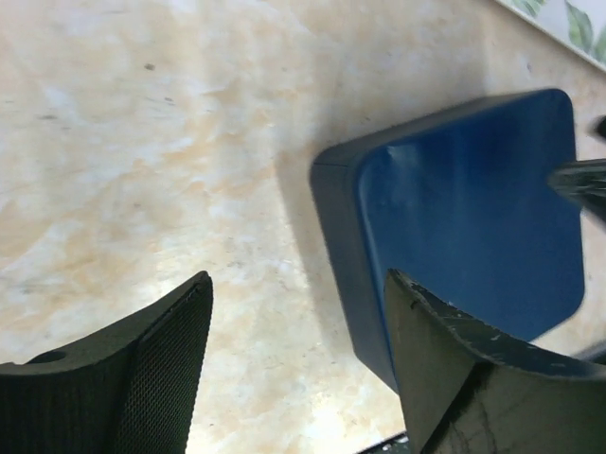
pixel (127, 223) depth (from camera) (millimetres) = 249
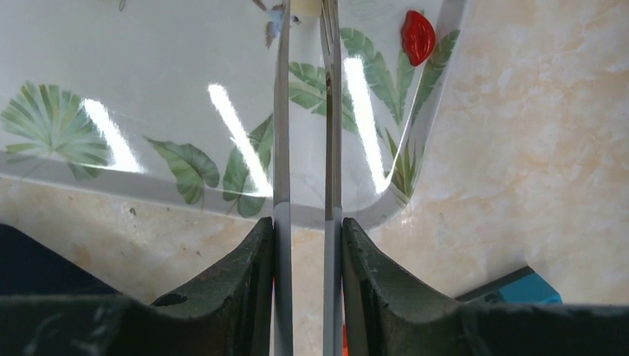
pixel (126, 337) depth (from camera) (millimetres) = 34
